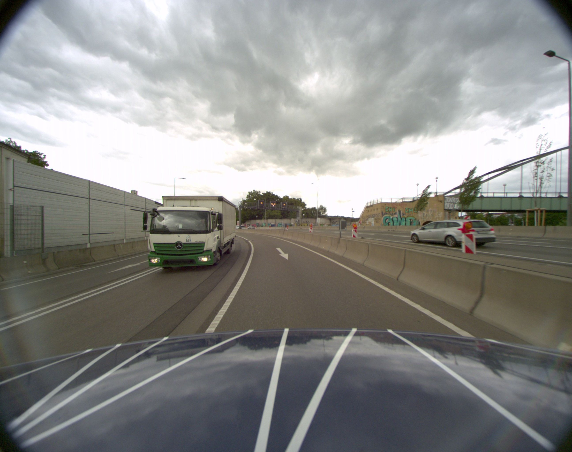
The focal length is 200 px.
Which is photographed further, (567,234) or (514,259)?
(567,234)

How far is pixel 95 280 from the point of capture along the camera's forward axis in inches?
295

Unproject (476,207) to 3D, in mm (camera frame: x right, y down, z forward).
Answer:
(30219, -3320, 32136)

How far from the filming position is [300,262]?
9.00 m

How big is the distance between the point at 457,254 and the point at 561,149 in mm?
43206

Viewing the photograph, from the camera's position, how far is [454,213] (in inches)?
1251

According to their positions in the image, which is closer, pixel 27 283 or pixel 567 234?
pixel 27 283

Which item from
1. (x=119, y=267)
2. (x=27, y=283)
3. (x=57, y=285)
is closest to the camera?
(x=57, y=285)

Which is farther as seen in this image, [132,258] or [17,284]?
[132,258]

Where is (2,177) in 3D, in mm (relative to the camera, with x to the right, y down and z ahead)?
(-13909, -2459, 9823)

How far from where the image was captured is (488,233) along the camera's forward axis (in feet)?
29.1

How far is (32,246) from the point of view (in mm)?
9436

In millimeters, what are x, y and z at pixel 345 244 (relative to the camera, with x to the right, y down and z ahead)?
(2715, 744, 9296)

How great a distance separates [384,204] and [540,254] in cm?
2480

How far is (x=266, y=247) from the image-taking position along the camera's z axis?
15.7m

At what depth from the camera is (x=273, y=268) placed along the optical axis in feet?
26.3

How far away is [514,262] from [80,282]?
15768mm

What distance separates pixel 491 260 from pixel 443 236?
3.81 m

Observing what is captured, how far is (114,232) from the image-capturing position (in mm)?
15206

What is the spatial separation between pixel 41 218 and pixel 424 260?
1614cm

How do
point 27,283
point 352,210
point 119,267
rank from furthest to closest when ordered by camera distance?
point 352,210 → point 119,267 → point 27,283

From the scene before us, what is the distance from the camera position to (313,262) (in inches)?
349

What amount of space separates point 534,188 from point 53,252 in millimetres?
31208
